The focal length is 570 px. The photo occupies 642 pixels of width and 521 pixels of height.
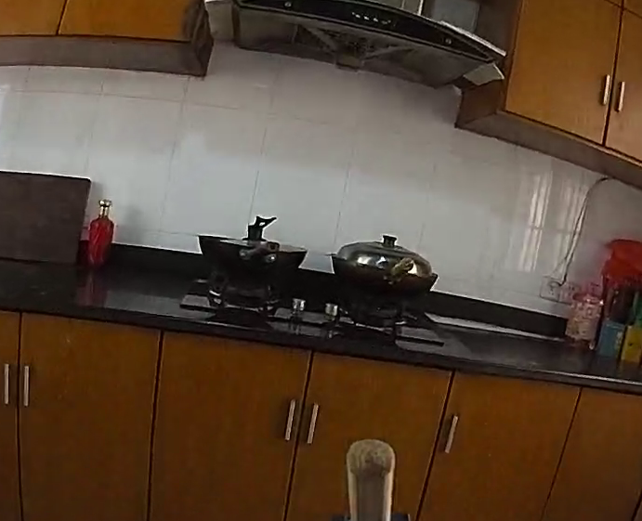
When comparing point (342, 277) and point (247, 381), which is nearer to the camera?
point (247, 381)

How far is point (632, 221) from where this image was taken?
2.055 meters

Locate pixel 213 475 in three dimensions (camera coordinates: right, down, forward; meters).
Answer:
(-0.283, 0.536, 1.369)

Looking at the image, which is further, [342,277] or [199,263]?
[199,263]

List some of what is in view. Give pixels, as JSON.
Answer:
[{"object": "wooden chopstick", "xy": [371, 501]}]

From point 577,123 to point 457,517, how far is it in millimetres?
1241

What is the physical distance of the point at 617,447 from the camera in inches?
59.23

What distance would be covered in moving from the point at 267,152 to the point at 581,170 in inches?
45.45

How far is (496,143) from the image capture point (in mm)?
1966

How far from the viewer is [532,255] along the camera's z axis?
2.012 m

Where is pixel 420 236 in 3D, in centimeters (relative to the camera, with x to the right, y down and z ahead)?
(33.7, -8.7, 195.3)

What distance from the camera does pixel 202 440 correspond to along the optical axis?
135.6 centimetres

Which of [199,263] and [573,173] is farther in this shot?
[573,173]

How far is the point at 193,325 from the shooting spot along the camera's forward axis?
4.364 feet

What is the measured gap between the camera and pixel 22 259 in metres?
1.713

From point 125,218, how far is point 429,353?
107.3 cm

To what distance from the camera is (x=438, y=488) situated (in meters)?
1.445

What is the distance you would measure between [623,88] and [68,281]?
1.777 metres
